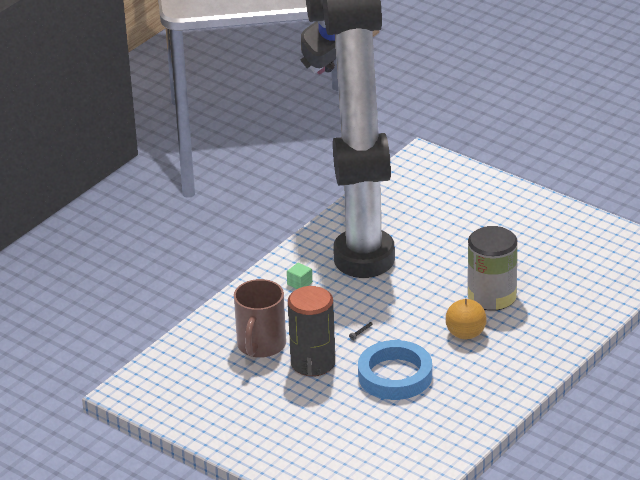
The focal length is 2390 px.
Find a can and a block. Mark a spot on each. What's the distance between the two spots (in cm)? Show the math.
Can: pixel (492, 267), depth ≈ 354.0 cm
Block: pixel (299, 276), depth ≈ 363.2 cm
Gap across the image ≈ 28.7 cm
Depth gap = 363.2 − 354.0 = 9.2 cm
Distance = √(gap across the image² + depth gap²) = √(28.7² + 9.2²) = 30.1 cm
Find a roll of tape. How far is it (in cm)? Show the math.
Position in the image: (395, 353)
Edge pixels: (358, 370), (431, 370)
Apparent size = 431 − 358 = 73 px
Real size ≈ 10.5 cm
Distance = focal length × real size ÷ apparent size = 2390 × 10.5 ÷ 73 = 343.8 cm
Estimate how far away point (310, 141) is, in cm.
546.1
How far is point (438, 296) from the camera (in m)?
3.625
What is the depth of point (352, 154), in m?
3.555
